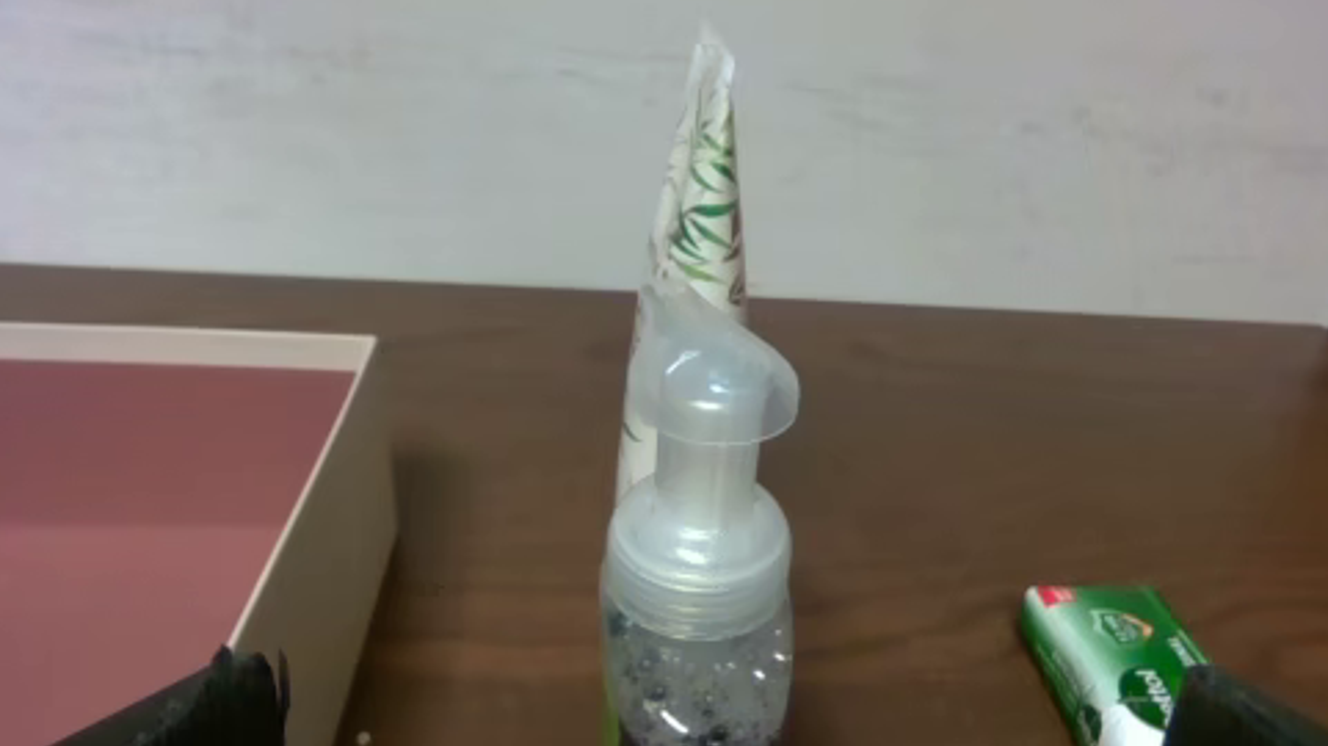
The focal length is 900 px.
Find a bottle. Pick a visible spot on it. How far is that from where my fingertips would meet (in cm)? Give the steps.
Where the fingertips would meet: pixel (719, 734), depth ≈ 9.5 cm
Bottle: pixel (694, 573), depth ≈ 18.4 cm
Ahead = object depth - fingertip depth = 18.4 - 9.5 = 8.9 cm
Right of the fingertips ≈ -0.5 cm
Down from the fingertips ≈ 0.0 cm
Distance = √(ahead² + right² + down²) = √(8.9² + (-0.5)² + 0.0²) = 8.9 cm
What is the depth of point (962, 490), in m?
0.445
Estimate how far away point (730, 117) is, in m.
0.252
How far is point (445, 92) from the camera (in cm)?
53.7
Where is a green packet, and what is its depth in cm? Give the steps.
Pixel: (1105, 639)
Edge pixels: (1066, 717), (1200, 652)
Span in the image = √((1200 - 1066)² + (717 - 652)²) = 149 px
True span ≈ 5.4 cm
Depth = focal length · true span / span in the image = 900 · 5.4 / 149 = 32.6 cm
